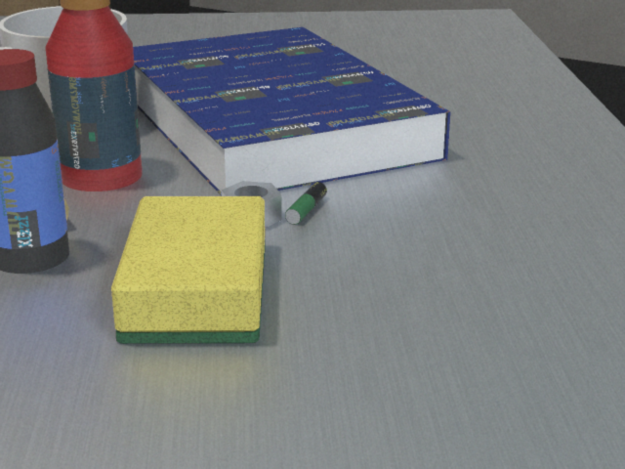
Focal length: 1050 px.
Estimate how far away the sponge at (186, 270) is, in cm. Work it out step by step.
True size ≈ 7.0 cm
Edges: (117, 270), (263, 270)
Apparent size = 263 - 117 = 146 px
Distance = focal length * true size / apparent size = 1050 * 7.0 / 146 = 50.3 cm
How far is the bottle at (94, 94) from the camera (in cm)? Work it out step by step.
True size ≈ 5.2 cm
Edges: (51, 98), (136, 91)
Apparent size = sqrt((136 - 51)^2 + (98 - 91)^2) = 85 px
Distance = focal length * true size / apparent size = 1050 * 5.2 / 85 = 64.2 cm
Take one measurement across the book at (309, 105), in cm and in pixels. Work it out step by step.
True size ≈ 19.7 cm
Edges: (153, 124), (418, 93)
Apparent size = sqrt((418 - 153)^2 + (124 - 93)^2) = 267 px
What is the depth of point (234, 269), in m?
0.51
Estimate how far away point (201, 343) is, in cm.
50.6
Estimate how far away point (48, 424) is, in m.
0.45
